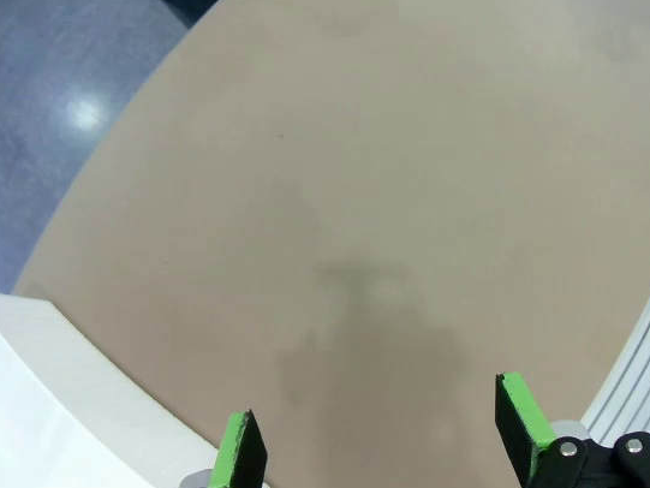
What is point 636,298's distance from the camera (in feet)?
1.254

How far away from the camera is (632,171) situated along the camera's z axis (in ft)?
1.306

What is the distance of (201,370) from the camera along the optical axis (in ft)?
1.341

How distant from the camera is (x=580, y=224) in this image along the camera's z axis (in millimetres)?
396

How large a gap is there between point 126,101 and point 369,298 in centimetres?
152.4

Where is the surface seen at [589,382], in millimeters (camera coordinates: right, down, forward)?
(271, 141, 376)

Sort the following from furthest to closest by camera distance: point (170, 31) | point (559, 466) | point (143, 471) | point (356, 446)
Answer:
point (170, 31) > point (356, 446) > point (143, 471) > point (559, 466)

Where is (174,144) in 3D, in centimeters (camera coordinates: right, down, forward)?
(-16.0, -10.6, 44.0)

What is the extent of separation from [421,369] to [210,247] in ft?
0.772

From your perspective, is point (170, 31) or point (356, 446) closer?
point (356, 446)

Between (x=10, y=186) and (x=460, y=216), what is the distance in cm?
192.5

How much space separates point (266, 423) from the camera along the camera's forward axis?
39.7 cm

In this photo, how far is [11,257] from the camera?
1526 millimetres

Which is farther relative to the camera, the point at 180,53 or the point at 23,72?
the point at 23,72

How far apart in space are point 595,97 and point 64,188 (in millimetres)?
1747

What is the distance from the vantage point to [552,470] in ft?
0.224

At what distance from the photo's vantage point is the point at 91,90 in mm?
1564

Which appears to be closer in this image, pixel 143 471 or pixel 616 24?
pixel 143 471

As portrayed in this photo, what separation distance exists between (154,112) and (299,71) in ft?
0.547

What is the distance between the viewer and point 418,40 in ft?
1.424

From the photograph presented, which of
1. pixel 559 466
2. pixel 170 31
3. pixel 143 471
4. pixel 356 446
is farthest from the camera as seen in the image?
pixel 170 31

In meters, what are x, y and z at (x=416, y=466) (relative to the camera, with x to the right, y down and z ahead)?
(0.088, 0.216, 0.380)

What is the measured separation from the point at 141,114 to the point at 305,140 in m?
0.194
